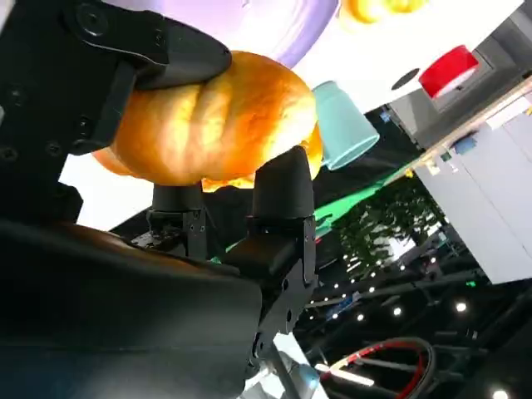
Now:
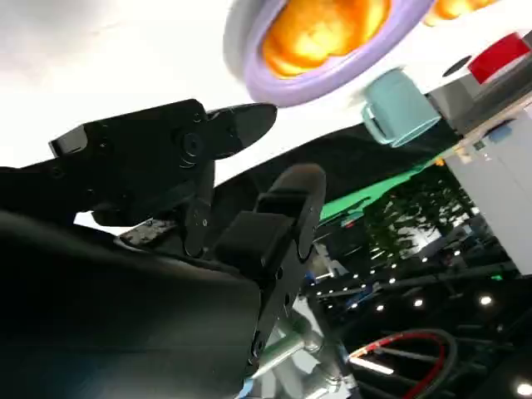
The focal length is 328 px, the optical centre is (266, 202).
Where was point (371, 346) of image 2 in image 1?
[351, 357]
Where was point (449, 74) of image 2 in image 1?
[397, 87]
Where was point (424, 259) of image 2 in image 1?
[402, 267]
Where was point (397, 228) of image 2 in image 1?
[373, 238]
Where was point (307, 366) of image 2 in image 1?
[277, 392]
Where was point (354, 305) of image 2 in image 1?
[335, 315]
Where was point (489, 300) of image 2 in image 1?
[464, 307]
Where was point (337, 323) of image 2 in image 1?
[318, 335]
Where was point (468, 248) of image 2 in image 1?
[443, 255]
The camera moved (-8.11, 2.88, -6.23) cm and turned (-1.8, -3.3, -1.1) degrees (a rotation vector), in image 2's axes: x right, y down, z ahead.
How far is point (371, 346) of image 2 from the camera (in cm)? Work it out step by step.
In image 1: (351, 357)
Lens distortion: small
With the camera's turn undone = (351, 357) rotated by (1.8, 3.3, 1.1) degrees = (367, 349)
Disparity in x = 367 - 371 = -4 px, too small to triangulate
Depth ≈ 516.4 cm
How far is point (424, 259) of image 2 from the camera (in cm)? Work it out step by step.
In image 1: (402, 267)
Lens distortion: small
With the camera's turn undone = (402, 267) rotated by (1.8, 3.3, 1.1) degrees = (423, 261)
Disparity in y = 261 - 259 = 2 px, too small to triangulate
Depth ≈ 494.3 cm
